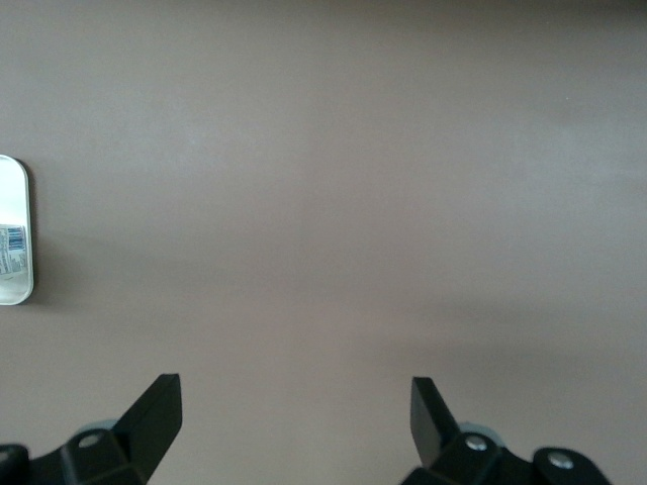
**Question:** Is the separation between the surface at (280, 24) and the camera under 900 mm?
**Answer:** yep

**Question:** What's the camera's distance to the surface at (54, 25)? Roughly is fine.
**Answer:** about 544 mm

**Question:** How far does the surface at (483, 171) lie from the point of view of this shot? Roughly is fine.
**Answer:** about 555 mm

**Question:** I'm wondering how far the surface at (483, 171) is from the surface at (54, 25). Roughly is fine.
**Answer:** about 639 mm

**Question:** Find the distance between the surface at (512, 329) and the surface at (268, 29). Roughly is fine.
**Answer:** about 557 mm

